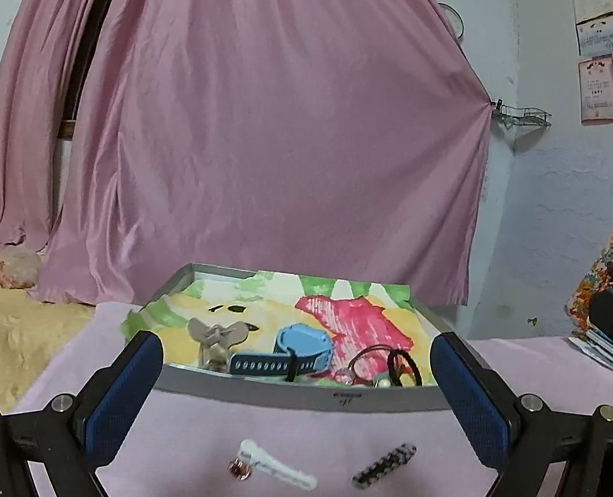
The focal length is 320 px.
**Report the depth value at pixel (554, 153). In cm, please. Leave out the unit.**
101.7

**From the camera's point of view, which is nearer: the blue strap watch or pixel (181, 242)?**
blue strap watch

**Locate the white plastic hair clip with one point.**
(279, 464)

